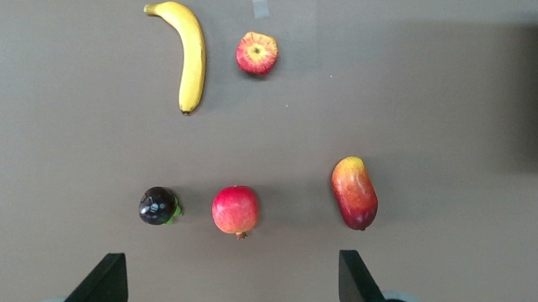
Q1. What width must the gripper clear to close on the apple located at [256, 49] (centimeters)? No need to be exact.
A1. around 6 centimeters

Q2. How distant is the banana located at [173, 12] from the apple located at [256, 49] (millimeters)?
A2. around 151 millimeters

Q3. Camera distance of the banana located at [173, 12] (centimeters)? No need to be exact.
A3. around 58 centimeters

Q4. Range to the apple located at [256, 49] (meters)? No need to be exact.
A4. around 0.55 meters

